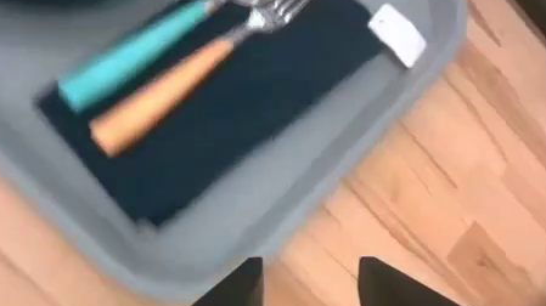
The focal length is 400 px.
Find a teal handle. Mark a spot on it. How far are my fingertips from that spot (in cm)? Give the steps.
Where the fingertips would meet: at (312, 270), depth: about 10.9 cm
Teal handle: at (90, 84), depth: about 24.9 cm
Ahead = object depth - fingertip depth = 24.9 - 10.9 = 14.0 cm
Right of the fingertips: about -12.8 cm
Down from the fingertips: about -9.5 cm
Straight-line distance = sqrt(ahead^2 + right^2 + down^2) = sqrt(14.0^2 + (-12.8)^2 + (-9.5)^2) = 21.2 cm
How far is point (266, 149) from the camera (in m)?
0.293
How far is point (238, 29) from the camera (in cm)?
28.4
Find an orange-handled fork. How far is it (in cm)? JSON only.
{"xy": [124, 124], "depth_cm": 25.2}
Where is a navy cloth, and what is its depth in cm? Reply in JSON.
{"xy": [290, 63], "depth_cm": 28.9}
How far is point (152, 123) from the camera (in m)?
0.261
